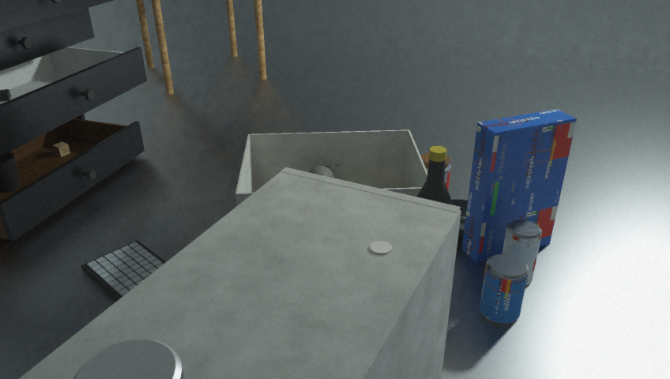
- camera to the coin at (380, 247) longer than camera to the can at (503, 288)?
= nope
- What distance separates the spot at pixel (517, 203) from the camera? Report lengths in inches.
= 45.7
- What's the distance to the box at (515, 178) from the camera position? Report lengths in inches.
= 44.3
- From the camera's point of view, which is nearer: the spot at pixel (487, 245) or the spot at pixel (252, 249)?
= spot at pixel (252, 249)
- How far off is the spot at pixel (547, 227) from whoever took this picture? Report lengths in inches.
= 48.4
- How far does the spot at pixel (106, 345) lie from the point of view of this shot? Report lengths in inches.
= 20.5
